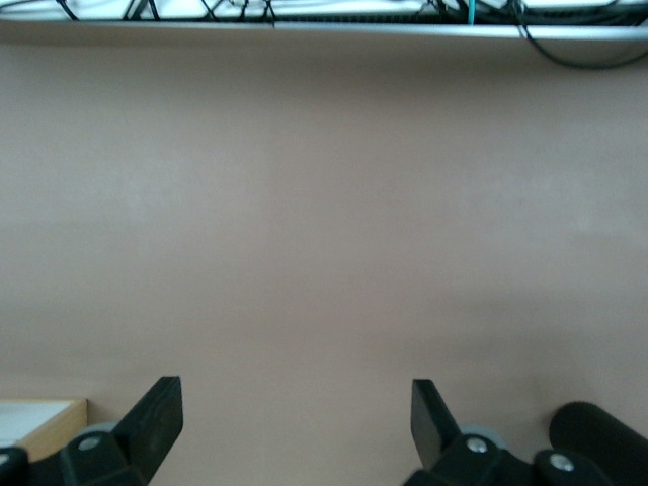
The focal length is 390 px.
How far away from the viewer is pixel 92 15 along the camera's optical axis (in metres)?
0.55

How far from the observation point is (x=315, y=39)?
1.841ft

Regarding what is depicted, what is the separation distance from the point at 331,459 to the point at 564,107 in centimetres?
62.6

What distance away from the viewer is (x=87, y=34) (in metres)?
0.56

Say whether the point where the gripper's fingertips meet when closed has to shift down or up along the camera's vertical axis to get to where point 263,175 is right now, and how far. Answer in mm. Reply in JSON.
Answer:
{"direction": "up", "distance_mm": 160}

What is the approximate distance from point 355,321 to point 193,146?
0.35 m

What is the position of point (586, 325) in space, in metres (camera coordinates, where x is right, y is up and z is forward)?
(0.391, -0.122, 0.583)

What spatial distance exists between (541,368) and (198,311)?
1.705 feet

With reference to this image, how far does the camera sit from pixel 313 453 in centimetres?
58.9

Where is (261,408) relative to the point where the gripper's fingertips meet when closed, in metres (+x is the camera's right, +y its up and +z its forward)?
(-0.087, -0.186, 0.422)

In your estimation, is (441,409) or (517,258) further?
(517,258)

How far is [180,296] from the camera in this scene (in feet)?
1.89

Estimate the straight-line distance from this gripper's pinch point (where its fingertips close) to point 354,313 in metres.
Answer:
0.42

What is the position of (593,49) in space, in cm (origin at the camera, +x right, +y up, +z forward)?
(38.7, 28.3, 56.2)

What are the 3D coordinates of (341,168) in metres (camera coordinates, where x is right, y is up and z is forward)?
(0.022, 0.110, 0.570)

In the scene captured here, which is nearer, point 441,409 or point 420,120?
point 441,409

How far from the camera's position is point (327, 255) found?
1.889ft

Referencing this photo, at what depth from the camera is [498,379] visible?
58.6 centimetres

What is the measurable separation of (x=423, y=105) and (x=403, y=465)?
1.764 feet

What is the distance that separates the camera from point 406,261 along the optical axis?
0.58 m

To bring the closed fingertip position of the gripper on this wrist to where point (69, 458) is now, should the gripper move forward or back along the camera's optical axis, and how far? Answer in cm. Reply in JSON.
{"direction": "back", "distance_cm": 6.4}

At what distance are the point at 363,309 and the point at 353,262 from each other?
2.78 inches

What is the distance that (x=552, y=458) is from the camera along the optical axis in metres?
0.10

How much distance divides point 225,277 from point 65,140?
308 mm

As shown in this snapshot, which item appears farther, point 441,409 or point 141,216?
point 141,216
